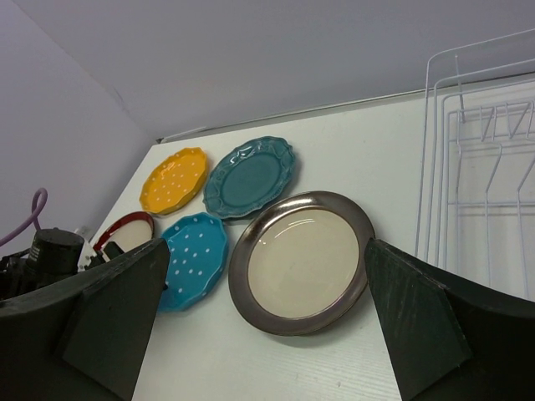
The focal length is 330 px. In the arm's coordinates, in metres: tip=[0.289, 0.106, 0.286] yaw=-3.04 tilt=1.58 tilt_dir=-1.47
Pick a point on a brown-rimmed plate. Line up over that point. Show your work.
Brown-rimmed plate: pixel (298, 271)
Spot straight below the gripper: (397, 383)
Offset right in the image: about -0.099 m
Offset up in the image: about 0.152 m
Image right, in the arm's axes = (cos(yaw), sin(yaw)) = (cos(-3.04), sin(-3.04)) = (-0.995, -0.101)
Image up, in the arm's axes = (-sin(yaw), cos(yaw)) = (0.101, -0.995)
Move = offset right * image right + offset up * image up = -0.099 * (-0.995, -0.101) + 0.152 * (0.101, -0.995) = (0.114, -0.141) m
Target = tip + move = (0.289, 0.106) + (0.114, -0.141) = (0.403, -0.035) m
Length of the move = sqrt(0.114^2 + (-0.141)^2) = 0.181 m
Lined up before the move (within 0.02 m)? 0.181 >= 0.02, so no
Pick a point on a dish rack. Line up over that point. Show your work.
Dish rack: pixel (476, 202)
Spot straight below the gripper: (397, 383)
Offset right in the image: about 0.146 m
Offset up in the image: about 0.189 m
Image right, in the arm's axes = (cos(yaw), sin(yaw)) = (cos(-3.04), sin(-3.04)) = (-0.995, -0.101)
Image up, in the arm's axes = (-sin(yaw), cos(yaw)) = (0.101, -0.995)
Move = offset right * image right + offset up * image up = 0.146 * (-0.995, -0.101) + 0.189 * (0.101, -0.995) = (-0.126, -0.203) m
Target = tip + move = (0.289, 0.106) + (-0.126, -0.203) = (0.163, -0.097) m
Length of the move = sqrt((-0.126)^2 + (-0.203)^2) = 0.239 m
Lined up before the move (within 0.02 m)? 0.239 >= 0.02, so no
